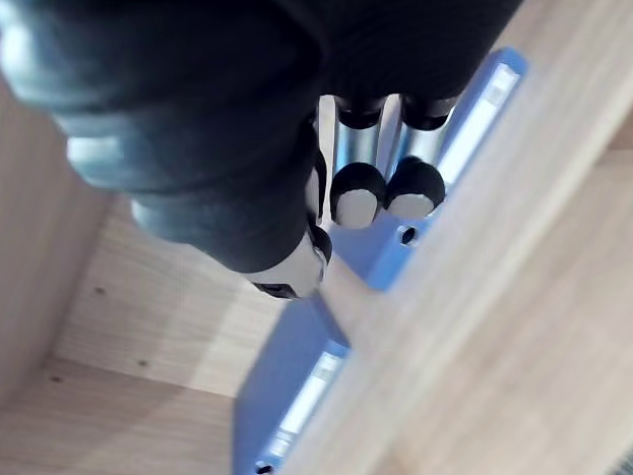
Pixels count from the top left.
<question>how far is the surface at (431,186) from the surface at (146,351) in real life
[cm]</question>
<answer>56.9</answer>
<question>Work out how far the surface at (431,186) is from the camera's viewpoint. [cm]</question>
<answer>12.3</answer>
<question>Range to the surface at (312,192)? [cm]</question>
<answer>10.0</answer>
